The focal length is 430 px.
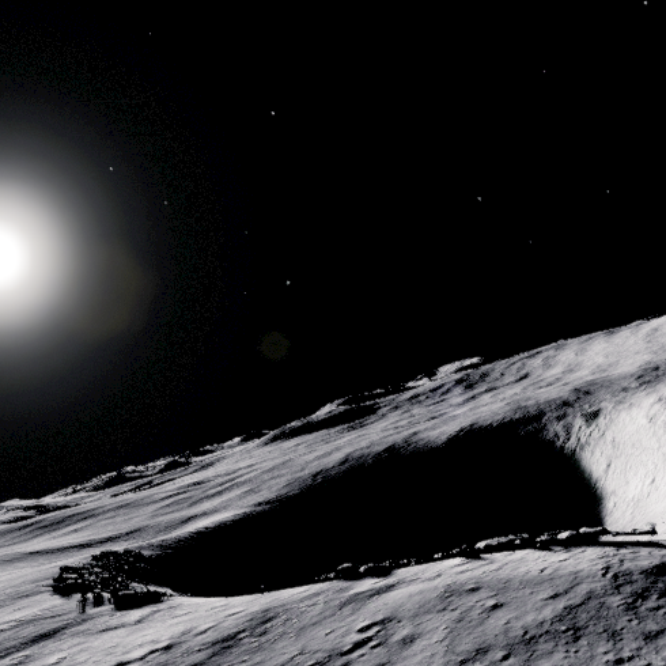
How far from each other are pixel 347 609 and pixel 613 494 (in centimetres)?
6500

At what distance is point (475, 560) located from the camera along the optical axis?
1789 cm

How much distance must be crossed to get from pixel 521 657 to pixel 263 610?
11769mm

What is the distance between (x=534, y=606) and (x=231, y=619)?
499 inches

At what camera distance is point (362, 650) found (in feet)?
41.3

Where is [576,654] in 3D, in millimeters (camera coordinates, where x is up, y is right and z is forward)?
(-8084, 6122, 9956)

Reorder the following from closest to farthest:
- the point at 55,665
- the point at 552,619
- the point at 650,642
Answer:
the point at 650,642 < the point at 552,619 < the point at 55,665

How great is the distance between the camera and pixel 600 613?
1138cm

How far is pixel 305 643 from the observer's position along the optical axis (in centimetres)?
1406

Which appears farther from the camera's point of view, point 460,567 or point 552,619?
point 460,567

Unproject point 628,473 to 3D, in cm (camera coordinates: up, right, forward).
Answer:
(-2194, 4558, 6335)

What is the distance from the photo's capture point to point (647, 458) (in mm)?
62020

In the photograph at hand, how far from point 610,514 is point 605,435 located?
17673 mm

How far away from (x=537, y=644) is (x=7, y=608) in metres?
40.1

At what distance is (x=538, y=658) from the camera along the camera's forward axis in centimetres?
1014

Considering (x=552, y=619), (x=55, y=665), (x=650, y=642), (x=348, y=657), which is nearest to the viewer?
(x=650, y=642)

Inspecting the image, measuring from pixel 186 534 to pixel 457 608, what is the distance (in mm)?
69509

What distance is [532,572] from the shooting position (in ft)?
48.5

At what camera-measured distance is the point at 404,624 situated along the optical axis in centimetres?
1340

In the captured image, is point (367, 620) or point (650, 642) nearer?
point (650, 642)

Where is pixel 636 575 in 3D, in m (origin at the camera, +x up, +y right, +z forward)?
(-7.83, 9.75, 12.89)

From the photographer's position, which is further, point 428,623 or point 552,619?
point 428,623

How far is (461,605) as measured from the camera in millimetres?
13611
